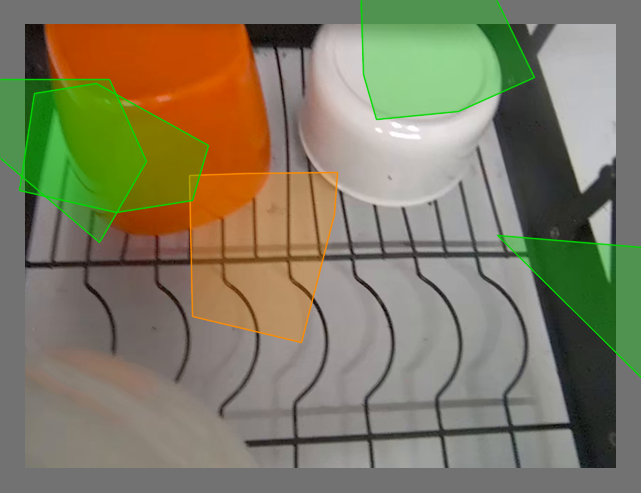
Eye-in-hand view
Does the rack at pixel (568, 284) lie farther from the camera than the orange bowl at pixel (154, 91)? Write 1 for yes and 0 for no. 1
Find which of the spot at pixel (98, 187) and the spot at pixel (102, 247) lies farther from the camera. spot at pixel (102, 247)
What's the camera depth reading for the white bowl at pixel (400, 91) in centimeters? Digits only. 24.9
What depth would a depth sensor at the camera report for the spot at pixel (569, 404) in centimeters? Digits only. 24.2
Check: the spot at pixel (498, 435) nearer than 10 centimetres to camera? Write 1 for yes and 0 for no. 0
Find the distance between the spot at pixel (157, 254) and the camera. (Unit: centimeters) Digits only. 26.6
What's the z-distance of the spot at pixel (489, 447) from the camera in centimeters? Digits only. 23.7
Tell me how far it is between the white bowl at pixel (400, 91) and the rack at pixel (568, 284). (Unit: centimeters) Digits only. 12.3
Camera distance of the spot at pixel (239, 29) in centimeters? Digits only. 22.2
